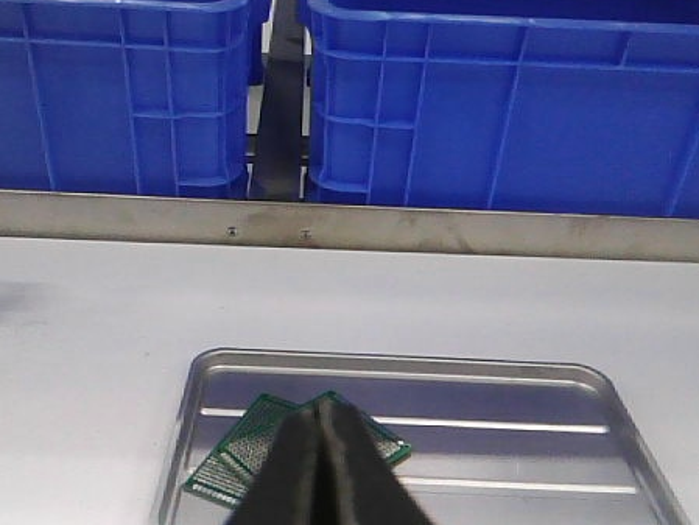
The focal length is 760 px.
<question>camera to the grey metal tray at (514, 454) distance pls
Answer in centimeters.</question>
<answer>Around 39.5 centimeters</answer>
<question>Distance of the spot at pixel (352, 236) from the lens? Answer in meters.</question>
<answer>Around 0.594 meters</answer>
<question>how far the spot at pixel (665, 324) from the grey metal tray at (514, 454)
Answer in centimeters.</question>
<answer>Around 19.1 centimeters</answer>
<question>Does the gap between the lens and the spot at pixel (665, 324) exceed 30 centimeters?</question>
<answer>Yes</answer>
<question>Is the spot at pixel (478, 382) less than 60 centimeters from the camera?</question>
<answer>Yes</answer>
